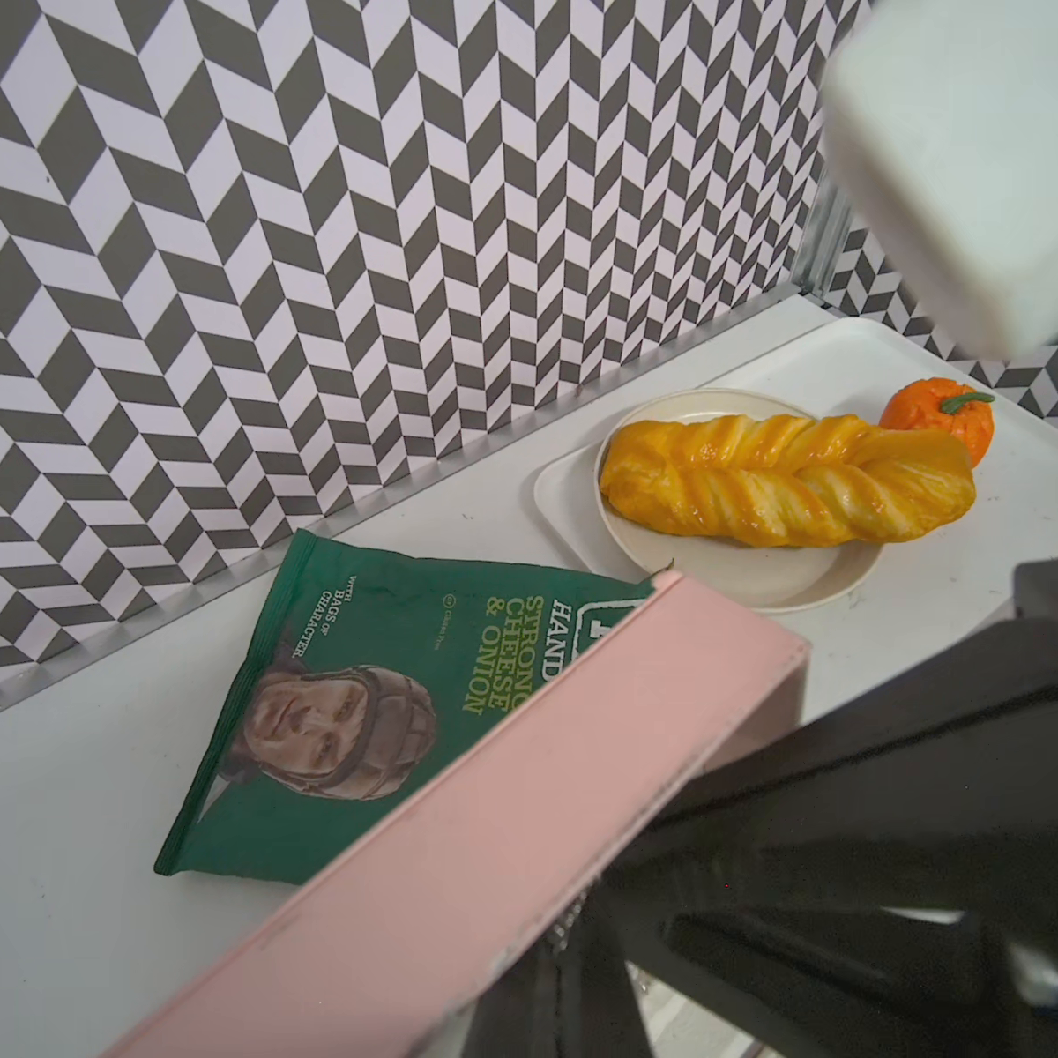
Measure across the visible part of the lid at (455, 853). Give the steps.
Physical span ~ 2.6 cm
Edges: (409, 799), (532, 943)
Apparent span = sqrt((532 - 409)**2 + (943 - 799)**2) = 189 px
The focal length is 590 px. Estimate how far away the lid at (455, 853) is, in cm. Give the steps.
Depth = focal length * physical span / apparent span = 590 * 2.6 / 189 = 8.1 cm
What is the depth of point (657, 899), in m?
0.095
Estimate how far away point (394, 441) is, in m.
0.430
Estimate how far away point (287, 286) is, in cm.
32.0
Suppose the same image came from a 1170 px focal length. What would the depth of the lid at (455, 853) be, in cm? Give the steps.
Depth = focal length * physical span / apparent span = 1170 * 2.6 / 189 = 16.1 cm
